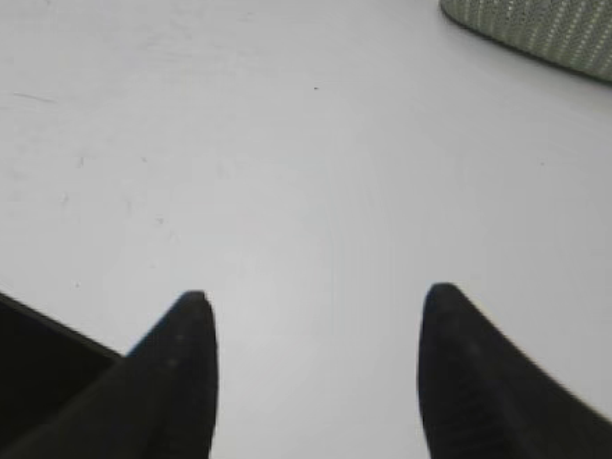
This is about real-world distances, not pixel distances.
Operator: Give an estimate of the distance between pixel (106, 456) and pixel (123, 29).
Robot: 46.5 centimeters
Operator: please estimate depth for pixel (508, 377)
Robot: 8.8 centimeters
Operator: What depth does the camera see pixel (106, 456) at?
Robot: 7.3 centimeters
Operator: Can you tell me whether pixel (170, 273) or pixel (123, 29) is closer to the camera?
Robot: pixel (170, 273)
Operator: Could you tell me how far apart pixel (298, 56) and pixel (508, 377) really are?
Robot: 42.1 centimeters
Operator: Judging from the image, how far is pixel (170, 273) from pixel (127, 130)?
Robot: 11.2 centimeters
